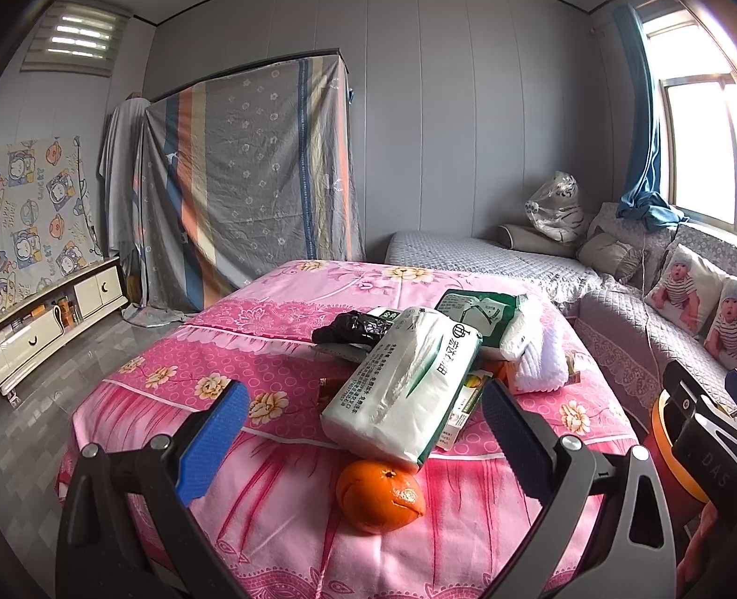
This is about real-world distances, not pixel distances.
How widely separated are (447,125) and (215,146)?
157.6 centimetres

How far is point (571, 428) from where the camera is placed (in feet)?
0.744

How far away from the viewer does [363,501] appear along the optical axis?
15.7cm

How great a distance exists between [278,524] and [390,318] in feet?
1.078

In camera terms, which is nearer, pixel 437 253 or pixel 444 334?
pixel 444 334

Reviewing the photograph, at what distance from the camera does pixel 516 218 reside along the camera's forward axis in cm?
193.6

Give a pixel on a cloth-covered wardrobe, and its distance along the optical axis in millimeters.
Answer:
[246,183], 1484 millimeters

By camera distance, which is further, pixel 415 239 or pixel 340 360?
pixel 415 239

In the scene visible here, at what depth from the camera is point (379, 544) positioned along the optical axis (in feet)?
0.482

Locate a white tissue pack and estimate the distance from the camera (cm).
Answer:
(405, 384), 22.2 cm

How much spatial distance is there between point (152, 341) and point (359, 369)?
1.847 meters

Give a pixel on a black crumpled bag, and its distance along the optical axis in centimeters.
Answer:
[353, 329], 32.9 centimeters

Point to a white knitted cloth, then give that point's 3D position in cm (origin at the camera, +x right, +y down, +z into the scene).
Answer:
[538,356], at (19.0, 6.4, 27.6)

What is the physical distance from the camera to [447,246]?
169.2 cm

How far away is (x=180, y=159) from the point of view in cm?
142.3

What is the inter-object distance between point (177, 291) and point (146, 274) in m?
0.352

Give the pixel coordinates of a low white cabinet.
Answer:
(54, 323)

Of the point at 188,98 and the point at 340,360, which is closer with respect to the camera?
the point at 340,360

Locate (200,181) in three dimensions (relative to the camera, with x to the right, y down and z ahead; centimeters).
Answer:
(-106.1, -74.6, 148.2)

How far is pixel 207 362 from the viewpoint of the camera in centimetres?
34.7

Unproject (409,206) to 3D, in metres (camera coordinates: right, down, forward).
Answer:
(0.300, -0.673, 1.993)

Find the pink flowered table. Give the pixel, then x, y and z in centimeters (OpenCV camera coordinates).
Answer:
(255, 361), at (-15.4, 8.4, 36.4)

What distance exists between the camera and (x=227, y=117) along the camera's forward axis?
1325mm
